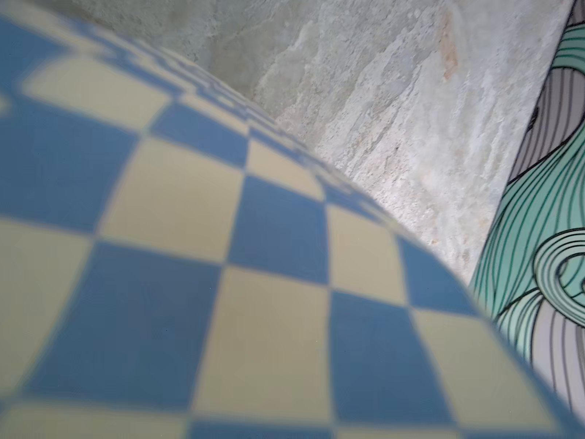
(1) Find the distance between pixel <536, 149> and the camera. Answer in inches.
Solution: Approximately 14.2 in.
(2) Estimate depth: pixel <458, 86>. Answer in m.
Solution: Close to 0.259 m.
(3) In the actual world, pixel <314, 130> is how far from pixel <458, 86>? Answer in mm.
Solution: roughly 166 mm
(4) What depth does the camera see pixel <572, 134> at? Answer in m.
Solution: That's 0.325 m.
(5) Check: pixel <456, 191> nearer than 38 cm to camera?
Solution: yep
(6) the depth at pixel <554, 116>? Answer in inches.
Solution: Its depth is about 13.4 in.
